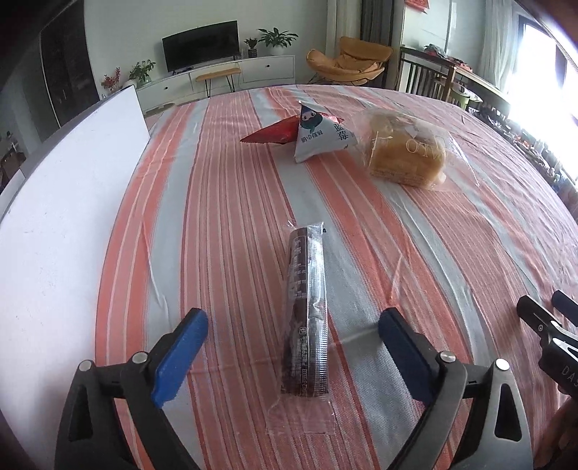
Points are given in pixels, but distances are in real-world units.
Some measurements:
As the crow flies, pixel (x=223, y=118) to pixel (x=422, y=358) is 34.9 centimetres.
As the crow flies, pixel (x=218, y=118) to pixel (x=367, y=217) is 27.2 centimetres.
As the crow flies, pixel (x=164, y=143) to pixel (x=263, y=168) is 17.5 centimetres.
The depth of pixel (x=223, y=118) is 27.8 centimetres.
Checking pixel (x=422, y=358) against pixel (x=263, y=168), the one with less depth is pixel (x=422, y=358).
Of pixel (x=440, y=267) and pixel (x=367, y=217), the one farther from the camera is pixel (x=367, y=217).
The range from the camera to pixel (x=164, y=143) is 24.6 centimetres.
